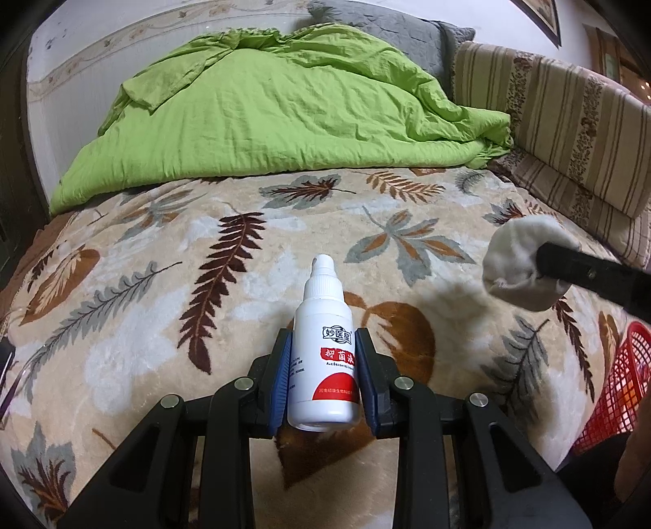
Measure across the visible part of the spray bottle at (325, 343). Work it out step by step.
Actual span ≈ 2.7 cm
Opposite edges: (292, 341), (355, 345)
Apparent span = √((355 - 292)² + (345 - 341)²) = 63 px
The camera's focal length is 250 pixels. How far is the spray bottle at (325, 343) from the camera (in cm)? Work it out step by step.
Distance from the camera = focal length × actual span / apparent span = 250 × 2.7 / 63 = 10.7 cm
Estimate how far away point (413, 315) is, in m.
0.197
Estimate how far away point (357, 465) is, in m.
0.107
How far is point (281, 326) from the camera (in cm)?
18.6
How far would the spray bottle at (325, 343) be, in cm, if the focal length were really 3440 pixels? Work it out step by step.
Distance from the camera = focal length × actual span / apparent span = 3440 × 2.7 / 63 = 147.4 cm
